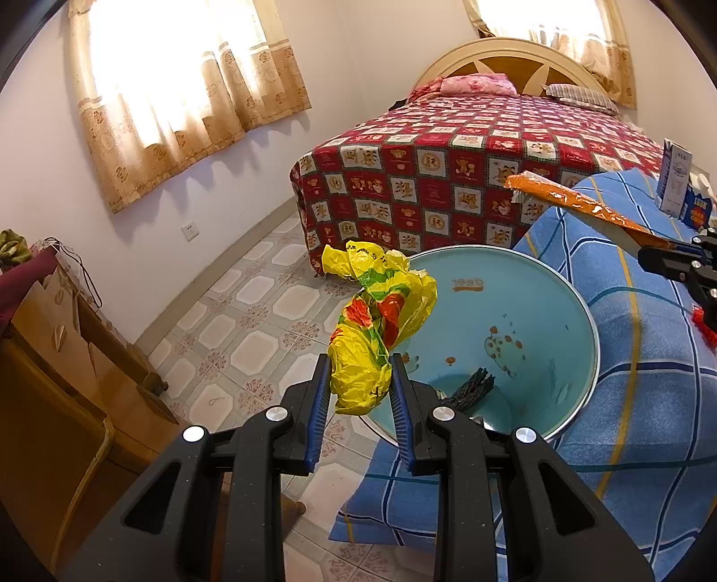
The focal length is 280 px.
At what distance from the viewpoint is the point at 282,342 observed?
106.2cm

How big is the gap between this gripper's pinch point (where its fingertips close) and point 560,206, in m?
0.174

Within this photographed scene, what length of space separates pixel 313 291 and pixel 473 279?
1.006m

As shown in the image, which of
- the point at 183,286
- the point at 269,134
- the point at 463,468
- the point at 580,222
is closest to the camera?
the point at 463,468

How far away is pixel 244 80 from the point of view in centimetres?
112.9

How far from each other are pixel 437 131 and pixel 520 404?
750mm

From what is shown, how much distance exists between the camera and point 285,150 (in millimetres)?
1746

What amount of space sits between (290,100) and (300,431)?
2.113 metres

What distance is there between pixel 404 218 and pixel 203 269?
1.224m

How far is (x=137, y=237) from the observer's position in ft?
3.418

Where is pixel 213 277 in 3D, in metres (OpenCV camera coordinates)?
(-0.876, -0.103, 1.510)

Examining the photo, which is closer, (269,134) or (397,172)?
(397,172)

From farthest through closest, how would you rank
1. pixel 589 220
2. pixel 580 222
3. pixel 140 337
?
pixel 140 337 > pixel 580 222 > pixel 589 220

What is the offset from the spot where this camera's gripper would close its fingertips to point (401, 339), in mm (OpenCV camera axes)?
(24, -10, 19)

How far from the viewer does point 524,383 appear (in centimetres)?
29.8

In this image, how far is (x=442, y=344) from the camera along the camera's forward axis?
366mm

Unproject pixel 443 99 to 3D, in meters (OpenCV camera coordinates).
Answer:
(0.587, -1.348, 1.488)

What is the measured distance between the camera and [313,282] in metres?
1.293

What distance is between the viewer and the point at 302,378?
36.32 inches

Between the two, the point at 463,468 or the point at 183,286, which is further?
the point at 183,286

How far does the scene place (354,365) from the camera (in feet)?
0.360

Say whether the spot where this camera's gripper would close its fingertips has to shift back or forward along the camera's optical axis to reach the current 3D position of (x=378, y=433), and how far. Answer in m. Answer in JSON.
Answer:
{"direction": "forward", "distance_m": 0.031}

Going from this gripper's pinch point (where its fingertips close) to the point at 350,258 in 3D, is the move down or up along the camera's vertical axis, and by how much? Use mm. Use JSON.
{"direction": "up", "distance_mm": 56}

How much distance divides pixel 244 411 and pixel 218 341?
420 millimetres

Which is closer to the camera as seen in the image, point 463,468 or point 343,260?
point 463,468

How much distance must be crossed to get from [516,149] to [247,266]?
4.869 feet

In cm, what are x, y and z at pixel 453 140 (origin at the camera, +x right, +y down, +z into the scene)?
(24.9, -40.4, 61.3)
